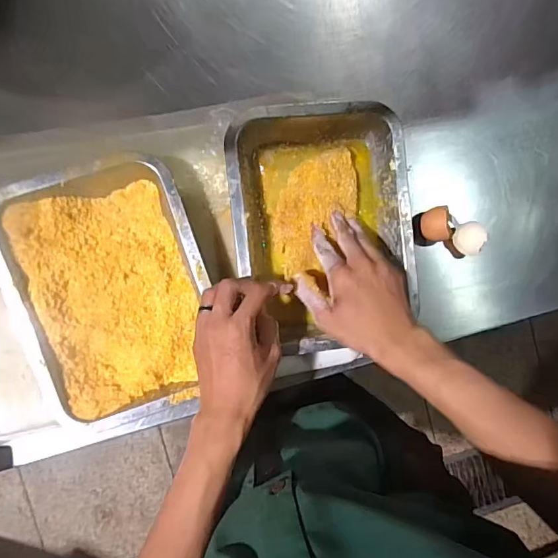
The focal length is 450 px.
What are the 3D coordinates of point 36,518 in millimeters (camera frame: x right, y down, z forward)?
(-708, 709, 1342)

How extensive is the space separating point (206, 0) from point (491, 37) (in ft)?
1.139

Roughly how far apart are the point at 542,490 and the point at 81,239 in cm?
49.7

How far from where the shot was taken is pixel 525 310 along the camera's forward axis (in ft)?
1.859

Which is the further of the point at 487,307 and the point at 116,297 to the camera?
the point at 487,307

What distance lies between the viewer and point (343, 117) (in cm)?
49.4

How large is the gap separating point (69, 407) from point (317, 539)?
31.7 cm

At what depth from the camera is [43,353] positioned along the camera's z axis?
0.476 m

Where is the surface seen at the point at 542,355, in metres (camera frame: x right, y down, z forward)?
(0.875, 0.256, 1.420)

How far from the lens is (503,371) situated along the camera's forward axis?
138.2 cm

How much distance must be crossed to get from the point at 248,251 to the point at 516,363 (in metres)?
1.253

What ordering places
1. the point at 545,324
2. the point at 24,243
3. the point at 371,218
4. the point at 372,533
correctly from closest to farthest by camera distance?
the point at 372,533
the point at 24,243
the point at 371,218
the point at 545,324

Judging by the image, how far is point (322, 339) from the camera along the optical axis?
0.490m

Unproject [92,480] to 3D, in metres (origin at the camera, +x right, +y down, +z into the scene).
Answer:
(-0.550, 0.602, 1.349)

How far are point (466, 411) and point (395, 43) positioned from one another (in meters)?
0.432

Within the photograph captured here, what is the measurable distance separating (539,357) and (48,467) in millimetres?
1571

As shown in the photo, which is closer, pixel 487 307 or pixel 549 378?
pixel 487 307

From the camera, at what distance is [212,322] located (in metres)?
0.424

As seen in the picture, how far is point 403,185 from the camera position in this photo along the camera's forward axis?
0.492 m

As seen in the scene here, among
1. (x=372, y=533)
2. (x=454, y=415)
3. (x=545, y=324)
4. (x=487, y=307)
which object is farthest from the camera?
(x=545, y=324)

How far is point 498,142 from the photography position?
559mm

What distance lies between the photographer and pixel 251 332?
41.7cm

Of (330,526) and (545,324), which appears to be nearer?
(330,526)
